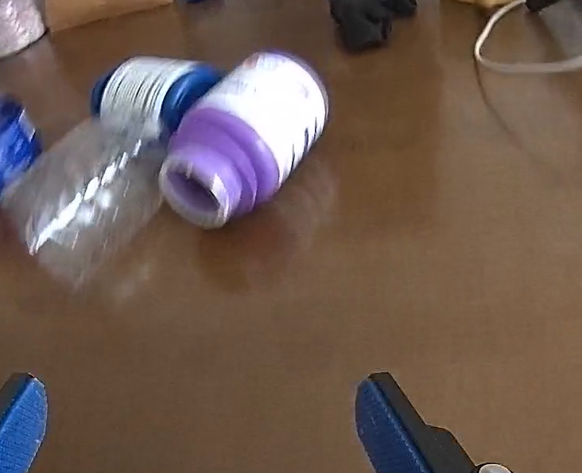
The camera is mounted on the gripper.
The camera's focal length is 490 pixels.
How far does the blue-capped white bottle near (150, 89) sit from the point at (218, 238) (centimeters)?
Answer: About 10.1 cm
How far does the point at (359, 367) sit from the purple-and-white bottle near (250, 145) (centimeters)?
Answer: About 11.7 cm
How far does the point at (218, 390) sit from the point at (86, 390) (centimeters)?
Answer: About 6.6 cm
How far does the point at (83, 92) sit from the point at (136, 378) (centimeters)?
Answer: About 34.3 cm
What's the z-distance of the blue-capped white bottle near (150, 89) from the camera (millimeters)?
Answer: About 277 mm
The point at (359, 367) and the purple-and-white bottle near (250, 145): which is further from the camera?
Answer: The purple-and-white bottle near (250, 145)
